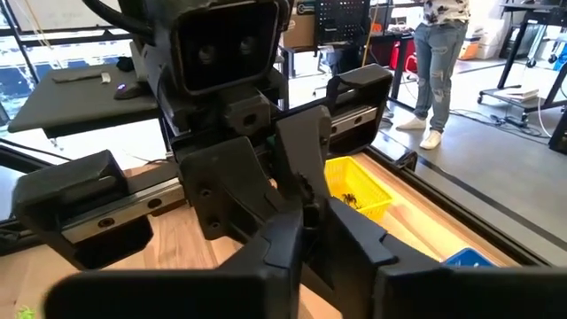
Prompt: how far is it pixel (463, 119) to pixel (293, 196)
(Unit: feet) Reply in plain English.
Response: That's roughly 11.0ft.

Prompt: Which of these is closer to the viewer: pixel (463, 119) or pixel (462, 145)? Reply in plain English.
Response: Pixel (462, 145) is closer to the camera.

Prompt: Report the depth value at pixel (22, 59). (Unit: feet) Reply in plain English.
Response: Looks like 8.9ft.

